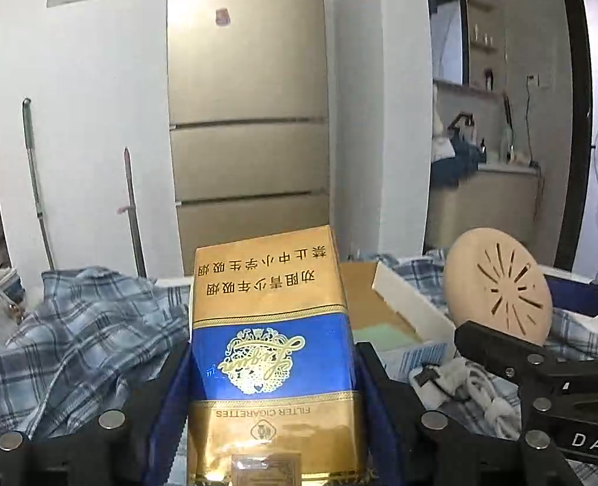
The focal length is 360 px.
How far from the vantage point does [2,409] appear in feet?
0.642

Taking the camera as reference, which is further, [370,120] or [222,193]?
[370,120]

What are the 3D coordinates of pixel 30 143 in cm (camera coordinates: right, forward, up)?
(-120.4, 126.9, 46.8)

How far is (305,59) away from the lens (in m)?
1.082

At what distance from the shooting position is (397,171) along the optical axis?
1.393 meters

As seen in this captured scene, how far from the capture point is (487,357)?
0.460 ft

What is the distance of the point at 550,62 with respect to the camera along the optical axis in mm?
1546

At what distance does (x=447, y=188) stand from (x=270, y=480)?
62.27 inches

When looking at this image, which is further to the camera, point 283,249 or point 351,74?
point 351,74

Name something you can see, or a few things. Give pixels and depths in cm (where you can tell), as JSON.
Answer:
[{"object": "fridge", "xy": [247, 94], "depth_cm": 106.6}, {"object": "plaid cloth", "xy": [49, 365]}, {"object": "disc", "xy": [498, 295], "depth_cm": 17.2}]

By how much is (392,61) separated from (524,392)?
54.89 inches

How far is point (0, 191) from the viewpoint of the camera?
4.199 feet

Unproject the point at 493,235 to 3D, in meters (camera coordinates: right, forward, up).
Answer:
(0.115, 0.191, 0.005)

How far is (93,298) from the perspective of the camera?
0.390 meters

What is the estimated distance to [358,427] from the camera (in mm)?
86

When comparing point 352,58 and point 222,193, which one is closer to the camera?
point 222,193

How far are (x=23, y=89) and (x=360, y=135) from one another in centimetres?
156.1

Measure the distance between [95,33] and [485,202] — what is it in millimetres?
1941
